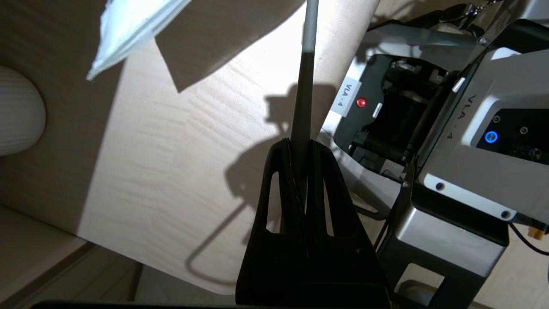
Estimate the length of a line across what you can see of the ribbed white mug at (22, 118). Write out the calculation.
Real size ≈ 7.3 cm
Edge pixels: (22, 75), (22, 149)
Apparent size = 149 − 75 = 74 px
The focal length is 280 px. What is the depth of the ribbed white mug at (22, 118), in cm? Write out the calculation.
Depth = focal length × real size / apparent size = 280 × 7.3 / 74 = 27.6 cm
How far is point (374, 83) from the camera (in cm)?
76.0
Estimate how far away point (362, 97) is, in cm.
76.4
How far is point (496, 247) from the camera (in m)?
0.37
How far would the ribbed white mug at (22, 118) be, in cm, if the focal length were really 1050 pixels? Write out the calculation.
Depth = focal length × real size / apparent size = 1050 × 7.3 / 74 = 103.6 cm
